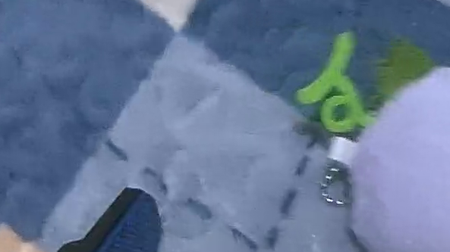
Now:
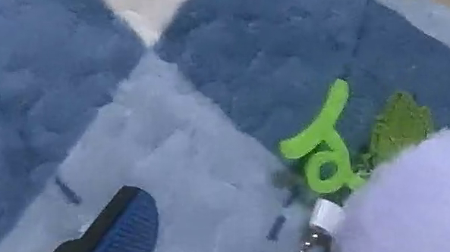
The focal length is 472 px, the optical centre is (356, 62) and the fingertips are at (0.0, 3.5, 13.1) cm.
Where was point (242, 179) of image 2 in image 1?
[268, 129]
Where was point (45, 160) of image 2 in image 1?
[97, 129]
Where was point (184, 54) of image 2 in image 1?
[209, 32]
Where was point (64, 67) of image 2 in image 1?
[105, 52]
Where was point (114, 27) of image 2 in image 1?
[145, 16]
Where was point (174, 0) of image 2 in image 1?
out of view
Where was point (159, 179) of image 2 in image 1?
[196, 135]
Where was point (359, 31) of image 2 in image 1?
out of view
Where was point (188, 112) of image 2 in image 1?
[217, 78]
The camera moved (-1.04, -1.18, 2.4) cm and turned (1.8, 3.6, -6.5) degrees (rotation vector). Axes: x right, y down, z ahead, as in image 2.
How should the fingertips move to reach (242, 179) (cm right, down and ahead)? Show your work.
In image 1: (268, 129)
Lens distortion: too large to triangulate
Depth ~ 14.1 cm
Right of the camera ~ -3.6 cm
Down from the camera ~ 3.7 cm
Offset = (right, down, depth) - fingertips = (-3.6, 3.7, 14.1) - (0.0, 3.5, 13.1) = (-3.6, 0.2, 1.0) cm
Is that point where the fingertips would close? maybe
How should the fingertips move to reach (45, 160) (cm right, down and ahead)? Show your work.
In image 1: (97, 129)
Lens distortion: too large to triangulate
Depth ~ 11.2 cm
Right of the camera ~ -8.9 cm
Down from the camera ~ 2.8 cm
Offset = (right, down, depth) - fingertips = (-8.9, 2.8, 11.2) - (0.0, 3.5, 13.1) = (-8.9, -0.7, -1.9) cm
Is that point where the fingertips would close? no
